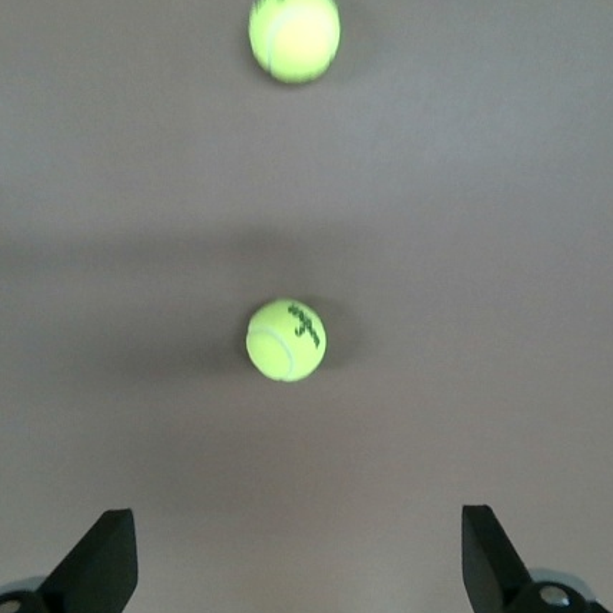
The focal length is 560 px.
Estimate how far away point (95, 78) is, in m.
0.453
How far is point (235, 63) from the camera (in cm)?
45.1
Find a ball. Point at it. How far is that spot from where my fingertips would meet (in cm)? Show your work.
Where the fingertips would meet: at (299, 516), depth ≈ 16.4 cm
Ball: at (295, 32), depth ≈ 39.2 cm
Ahead = object depth - fingertip depth = 39.2 - 16.4 = 22.8 cm
Right of the fingertips ≈ -1.8 cm
Down from the fingertips ≈ -26.1 cm
Distance = √(ahead² + right² + down²) = √(22.8² + (-1.8)² + (-26.1)²) = 34.7 cm
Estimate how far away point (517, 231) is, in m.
0.486
